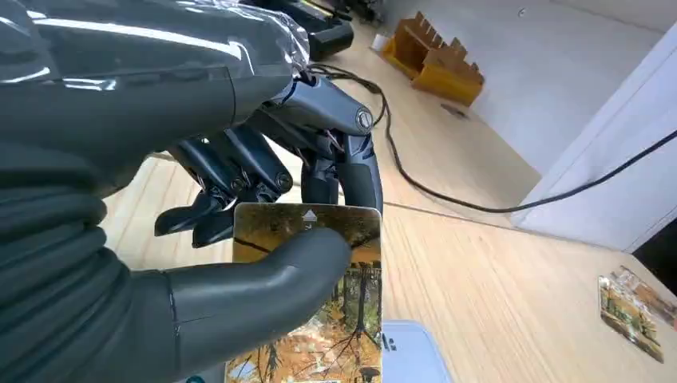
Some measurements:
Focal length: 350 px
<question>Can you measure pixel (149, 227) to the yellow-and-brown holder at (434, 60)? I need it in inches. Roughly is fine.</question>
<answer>24 in</answer>
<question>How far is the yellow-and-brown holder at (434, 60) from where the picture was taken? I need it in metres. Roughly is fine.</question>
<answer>0.65 m</answer>
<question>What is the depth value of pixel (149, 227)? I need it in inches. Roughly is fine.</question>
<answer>8 in</answer>
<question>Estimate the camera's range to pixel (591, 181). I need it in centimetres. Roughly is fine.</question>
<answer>34 cm</answer>
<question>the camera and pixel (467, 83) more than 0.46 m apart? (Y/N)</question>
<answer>Y</answer>
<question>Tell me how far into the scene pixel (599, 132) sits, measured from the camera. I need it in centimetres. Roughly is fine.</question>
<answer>31 cm</answer>
